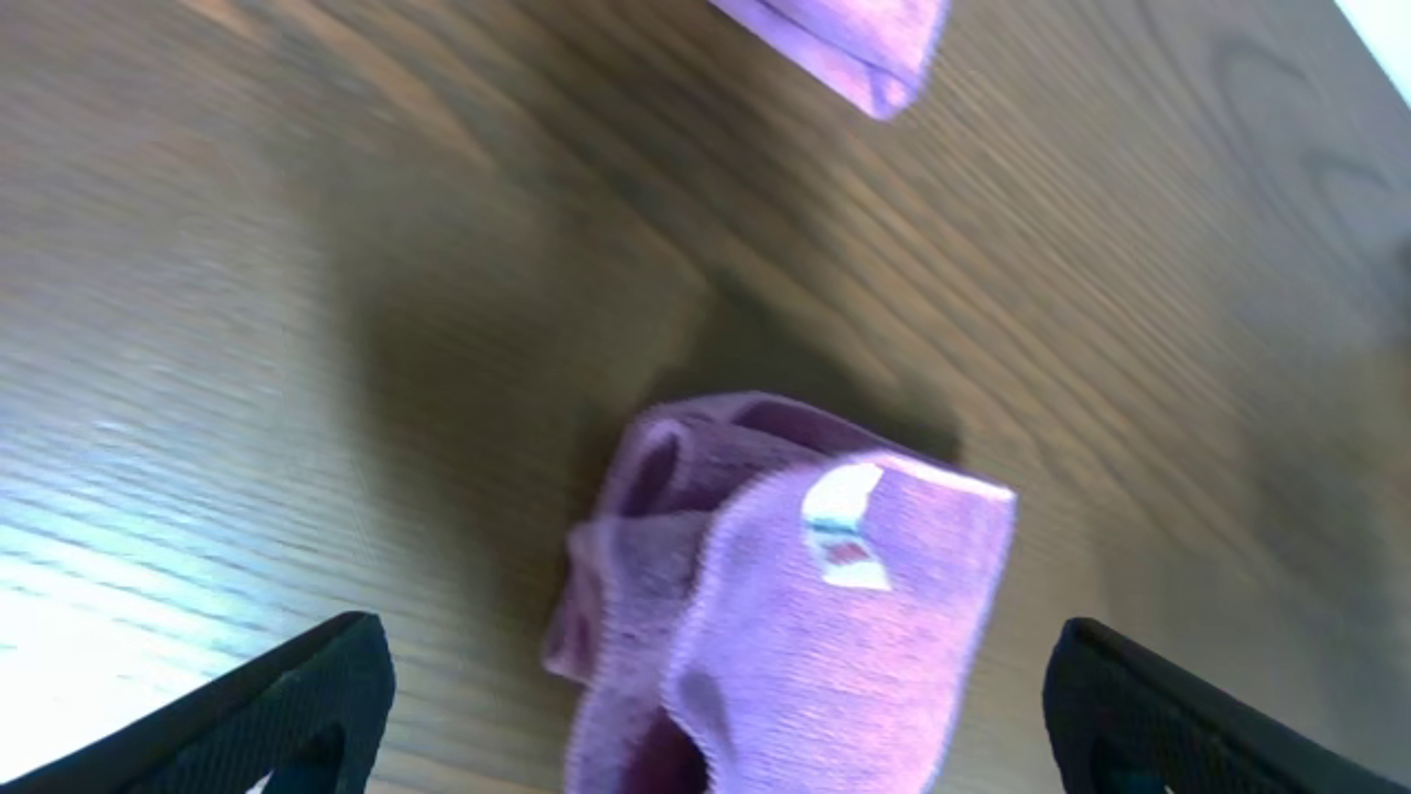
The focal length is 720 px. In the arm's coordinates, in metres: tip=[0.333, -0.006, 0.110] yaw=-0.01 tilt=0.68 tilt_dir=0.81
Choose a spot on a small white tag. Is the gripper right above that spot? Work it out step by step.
Small white tag: at (834, 499)
Where the gripper would land: (499, 524)
Error right in the picture ≈ 0.075 m
Error up in the picture ≈ 0.009 m
Picture right, in the arm's axes = (cos(yaw), sin(yaw)) = (cos(-0.01), sin(-0.01)) = (1.000, -0.010)
Picture up, in the arm's axes = (-sin(yaw), cos(yaw)) = (0.010, 1.000)
Move = error right · picture right + error up · picture up = 0.075 · (1.000, -0.010) + 0.009 · (0.010, 1.000) = (0.075, 0.008) m
New position = tip + move = (0.333, -0.006) + (0.075, 0.008) = (0.408, 0.002) m
Distance to move = √(0.075² + 0.008²) = 0.075 m
Lined up (within 0.02 m)? 0.075 ≥ 0.02, so no
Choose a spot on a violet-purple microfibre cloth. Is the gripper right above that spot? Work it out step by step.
Violet-purple microfibre cloth: at (785, 552)
Where the gripper would land: (499, 524)
Error right in the picture ≈ 0.059 m
Error up in the picture ≈ -0.003 m
Picture right, in the arm's axes = (cos(yaw), sin(yaw)) = (cos(-0.01), sin(-0.01)) = (1.000, -0.010)
Picture up, in the arm's axes = (-sin(yaw), cos(yaw)) = (0.010, 1.000)
Move = error right · picture right + error up · picture up = 0.059 · (1.000, -0.010) + (-0.003) · (0.010, 1.000) = (0.059, -0.004) m
New position = tip + move = (0.333, -0.006) + (0.059, -0.004) = (0.392, -0.010) m
Distance to move = √(0.059² + (-0.004)²) = 0.059 m
Lined up (within 0.02 m)? 0.059 ≥ 0.02, so no
